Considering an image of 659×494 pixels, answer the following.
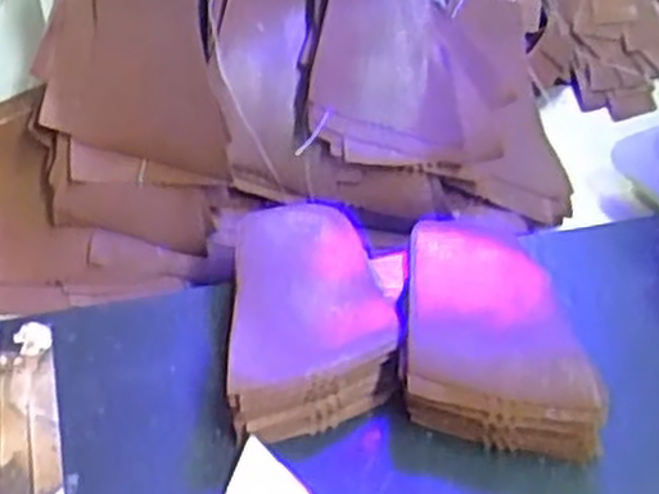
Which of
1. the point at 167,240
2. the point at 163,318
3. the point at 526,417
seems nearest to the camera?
the point at 526,417

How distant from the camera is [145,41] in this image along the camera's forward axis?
377 millimetres

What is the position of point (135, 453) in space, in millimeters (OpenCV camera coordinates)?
(-67, 71, 320)

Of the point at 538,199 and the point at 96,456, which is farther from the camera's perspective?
the point at 538,199

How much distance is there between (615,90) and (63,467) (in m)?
0.324

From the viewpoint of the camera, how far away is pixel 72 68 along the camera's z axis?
15.02 inches

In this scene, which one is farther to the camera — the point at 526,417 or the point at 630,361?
the point at 630,361

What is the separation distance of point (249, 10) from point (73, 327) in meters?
0.146

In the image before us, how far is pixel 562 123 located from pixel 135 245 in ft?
0.736

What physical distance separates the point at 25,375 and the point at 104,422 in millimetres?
37

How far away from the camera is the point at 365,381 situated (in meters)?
0.333

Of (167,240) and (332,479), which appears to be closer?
(332,479)

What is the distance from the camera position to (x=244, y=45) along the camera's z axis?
37.8 centimetres

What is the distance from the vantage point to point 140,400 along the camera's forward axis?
33.2 centimetres

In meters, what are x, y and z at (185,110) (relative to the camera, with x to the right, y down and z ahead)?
(-0.059, -0.056, 0.378)

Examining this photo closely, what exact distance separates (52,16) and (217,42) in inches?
2.81

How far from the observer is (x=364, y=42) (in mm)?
382

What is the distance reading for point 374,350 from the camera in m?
0.325

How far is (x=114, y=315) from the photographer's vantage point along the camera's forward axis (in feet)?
1.164

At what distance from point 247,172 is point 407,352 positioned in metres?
0.110

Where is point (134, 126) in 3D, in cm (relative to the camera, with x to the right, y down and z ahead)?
(-8.1, -5.0, 38.1)

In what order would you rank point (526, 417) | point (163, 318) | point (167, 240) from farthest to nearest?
point (167, 240) > point (163, 318) > point (526, 417)

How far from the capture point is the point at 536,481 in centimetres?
32.2
